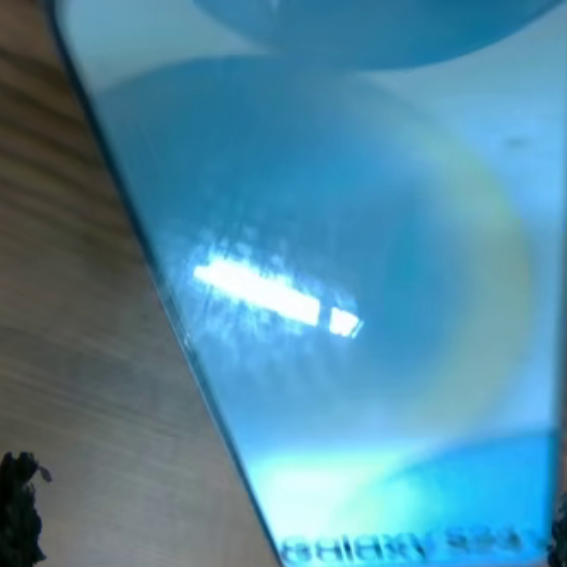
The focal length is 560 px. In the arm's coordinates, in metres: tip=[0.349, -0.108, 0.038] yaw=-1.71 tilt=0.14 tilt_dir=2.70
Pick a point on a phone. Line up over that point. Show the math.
Phone: at (342, 137)
Spot straight below the gripper: (306, 376)
Error right in the image ≈ 0.006 m
Error up in the image ≈ 0.053 m
Image right, in the arm's axes = (cos(yaw), sin(yaw)) = (cos(-1.71), sin(-1.71)) = (-0.139, -0.990)
Image up, in the arm's axes = (-sin(yaw), cos(yaw)) = (0.990, -0.139)
Move = error right × image right + error up × image up = 0.006 × (-0.139, -0.990) + 0.053 × (0.990, -0.139) = (0.052, -0.013) m
Goal = tip + move = (0.349, -0.108) + (0.052, -0.013) = (0.401, -0.121) m
Length of the move = √(0.052² + (-0.013)²) = 0.054 m
Lined up already (within 0.02 m)? 0.054 ≥ 0.02, so no
